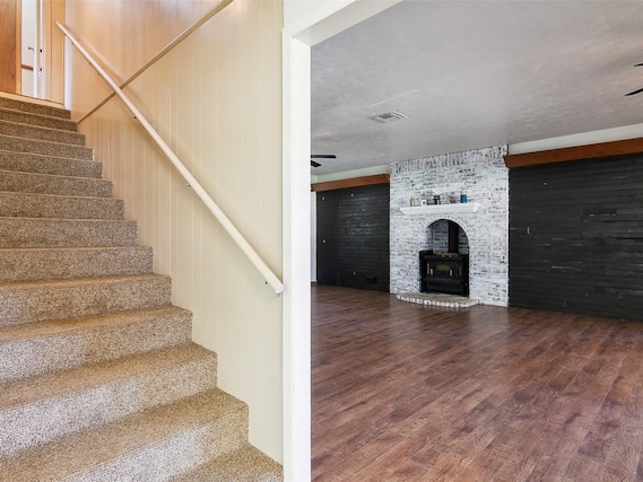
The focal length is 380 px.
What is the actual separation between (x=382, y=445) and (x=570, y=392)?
6.04ft

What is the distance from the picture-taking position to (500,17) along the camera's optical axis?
2.89 metres

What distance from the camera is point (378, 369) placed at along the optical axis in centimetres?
353

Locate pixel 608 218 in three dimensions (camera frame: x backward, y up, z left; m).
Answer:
(-5.86, 0.35, -4.37)

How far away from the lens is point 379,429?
2.42m

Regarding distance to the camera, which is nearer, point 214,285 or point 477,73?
point 214,285

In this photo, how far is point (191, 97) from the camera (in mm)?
2275

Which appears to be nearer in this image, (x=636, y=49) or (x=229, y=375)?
(x=229, y=375)

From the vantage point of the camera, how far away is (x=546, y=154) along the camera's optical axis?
627 cm

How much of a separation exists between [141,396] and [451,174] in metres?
7.03

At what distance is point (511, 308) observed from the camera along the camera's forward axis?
21.8ft

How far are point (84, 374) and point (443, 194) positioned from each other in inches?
278

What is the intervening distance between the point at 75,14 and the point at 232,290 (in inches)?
161

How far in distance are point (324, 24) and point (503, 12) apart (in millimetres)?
2075

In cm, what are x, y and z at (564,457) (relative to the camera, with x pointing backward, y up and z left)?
(-215, -122, -136)

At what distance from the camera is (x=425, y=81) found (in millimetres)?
4093

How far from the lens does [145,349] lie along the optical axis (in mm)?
2014

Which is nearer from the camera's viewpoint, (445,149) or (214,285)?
(214,285)

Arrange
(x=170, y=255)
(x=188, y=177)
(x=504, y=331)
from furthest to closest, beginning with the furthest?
1. (x=504, y=331)
2. (x=170, y=255)
3. (x=188, y=177)

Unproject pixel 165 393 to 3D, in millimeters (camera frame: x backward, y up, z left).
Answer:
(-1804, -735, 753)

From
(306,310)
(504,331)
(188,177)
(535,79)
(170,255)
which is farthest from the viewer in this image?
(504,331)

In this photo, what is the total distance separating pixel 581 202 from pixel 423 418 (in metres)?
5.25

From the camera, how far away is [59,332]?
5.76 feet
